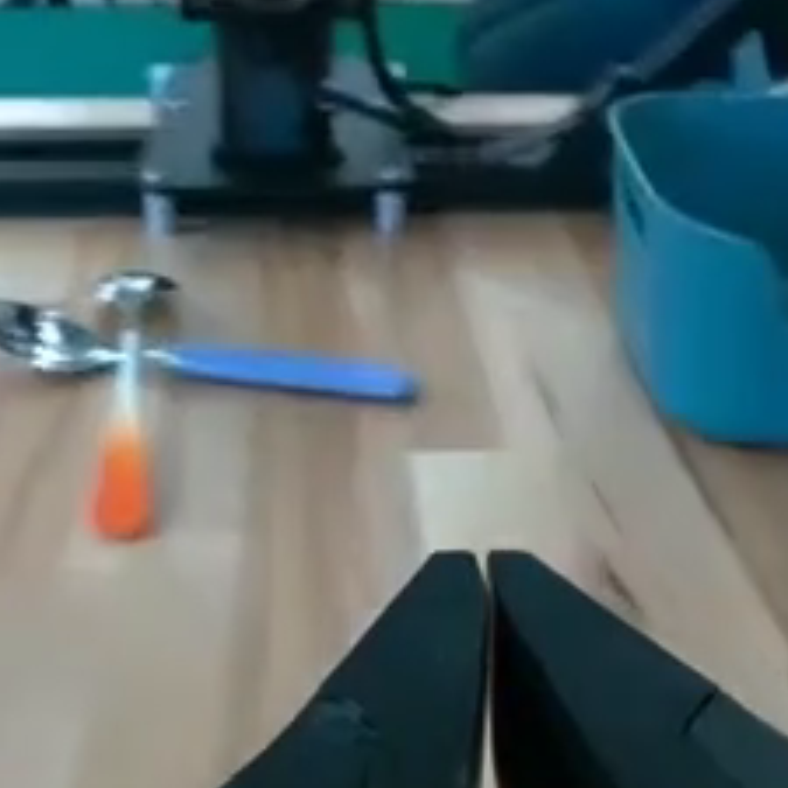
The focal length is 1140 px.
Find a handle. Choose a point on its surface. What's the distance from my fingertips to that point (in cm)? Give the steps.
Where the fingertips would meet: at (491, 607), depth ~ 11.0 cm
Handle: at (243, 365), depth ~ 41.1 cm
Ahead = object depth - fingertip depth = 41.1 - 11.0 = 30.1 cm
Right of the fingertips ~ -6.2 cm
Down from the fingertips ~ -3.4 cm
Total distance = sqrt(ahead**2 + right**2 + down**2) = sqrt(30.1**2 + (-6.2)**2 + (-3.4)**2) = 30.9 cm
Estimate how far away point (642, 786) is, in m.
0.063
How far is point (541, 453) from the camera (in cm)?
37.5
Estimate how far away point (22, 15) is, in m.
1.413
